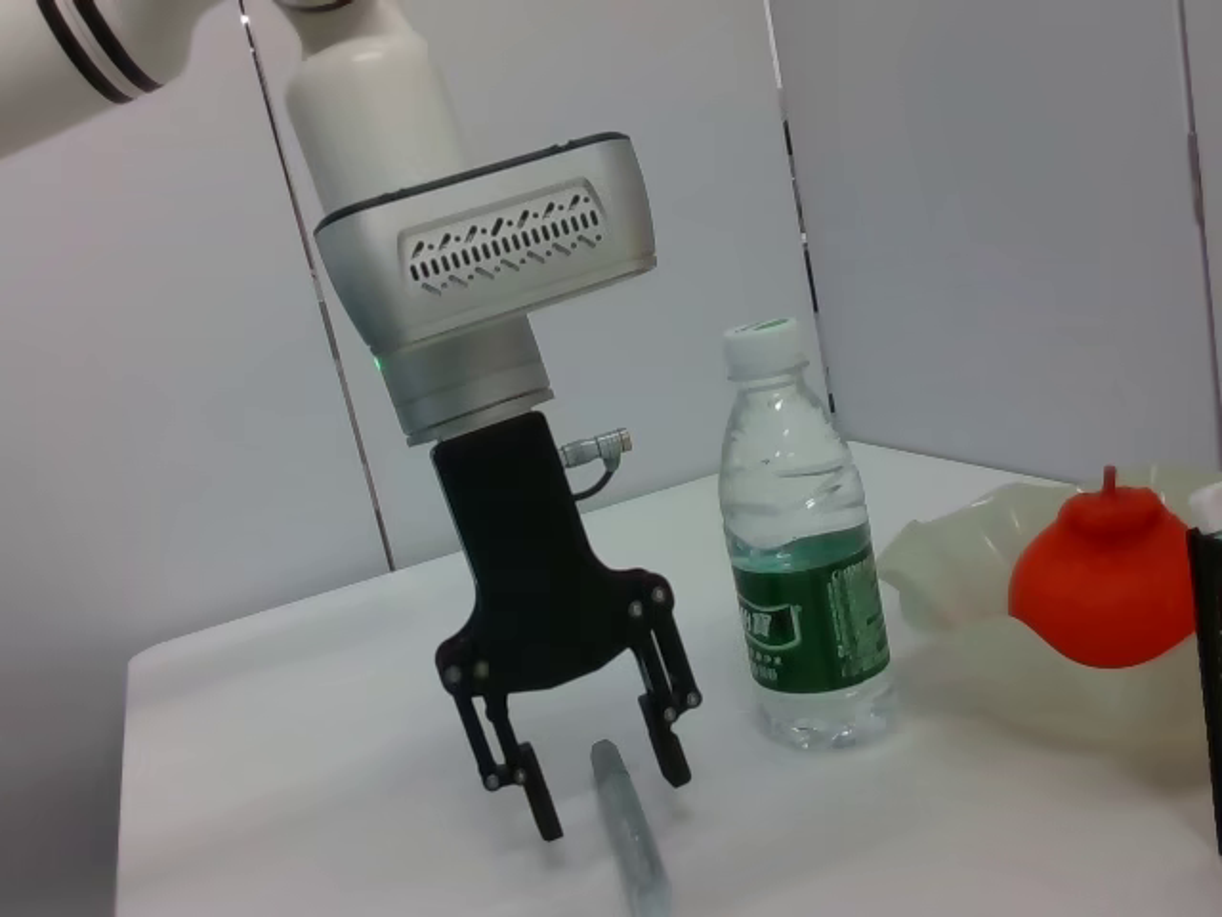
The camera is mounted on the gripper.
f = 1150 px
With the gripper camera view in mind, would the bottle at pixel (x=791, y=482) be narrower than 3 cm? (yes/no) Answer: No
Does the green label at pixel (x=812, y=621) measure more than 9 cm in width? (yes/no) Answer: No
Regarding the picture, is the bottle down or up from the green label? Answer: Up
For the green label to end up horizontally centred in the image, which way sideways does it need to move? Answer: Left
